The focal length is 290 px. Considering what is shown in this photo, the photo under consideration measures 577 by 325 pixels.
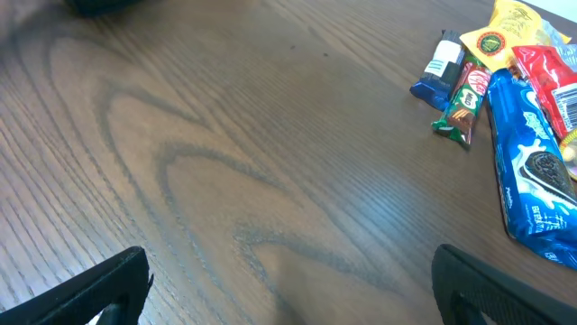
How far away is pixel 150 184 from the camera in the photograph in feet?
0.73

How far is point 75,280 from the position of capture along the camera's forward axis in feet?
0.23

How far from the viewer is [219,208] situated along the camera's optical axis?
216 millimetres

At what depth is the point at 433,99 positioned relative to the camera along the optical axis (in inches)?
11.68

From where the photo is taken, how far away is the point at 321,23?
36.9cm

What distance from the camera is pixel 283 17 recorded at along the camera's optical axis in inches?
14.46

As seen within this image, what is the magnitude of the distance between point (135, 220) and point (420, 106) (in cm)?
28.0

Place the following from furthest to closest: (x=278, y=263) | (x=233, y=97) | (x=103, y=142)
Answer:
(x=233, y=97) → (x=103, y=142) → (x=278, y=263)

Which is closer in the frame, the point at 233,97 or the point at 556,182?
the point at 556,182

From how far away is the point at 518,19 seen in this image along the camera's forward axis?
0.34 m

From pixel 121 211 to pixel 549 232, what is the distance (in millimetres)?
292

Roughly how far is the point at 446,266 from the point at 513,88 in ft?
0.89

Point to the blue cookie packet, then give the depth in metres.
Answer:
(532, 176), 0.212 metres

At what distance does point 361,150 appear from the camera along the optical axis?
10.22 inches

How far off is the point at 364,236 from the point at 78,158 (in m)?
0.23

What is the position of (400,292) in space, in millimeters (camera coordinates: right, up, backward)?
(77, -88, -194)

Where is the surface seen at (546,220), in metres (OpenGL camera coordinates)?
(0.172, -0.039, -0.190)

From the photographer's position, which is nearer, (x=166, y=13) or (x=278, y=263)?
(x=278, y=263)
